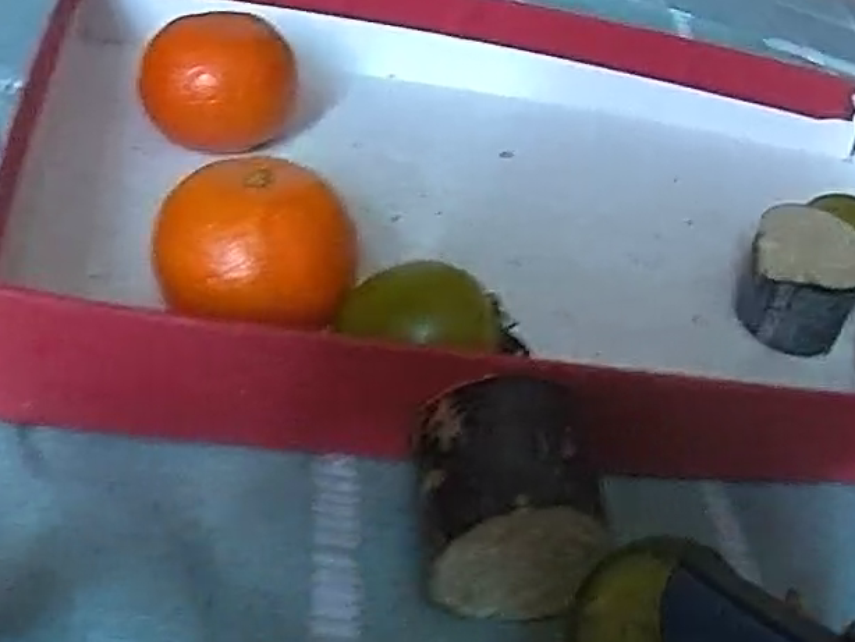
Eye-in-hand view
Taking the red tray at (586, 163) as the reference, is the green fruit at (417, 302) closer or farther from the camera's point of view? closer
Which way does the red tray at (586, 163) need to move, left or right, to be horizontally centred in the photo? left
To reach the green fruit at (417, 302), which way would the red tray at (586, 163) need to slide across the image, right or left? left
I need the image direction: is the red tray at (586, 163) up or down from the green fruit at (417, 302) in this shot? up
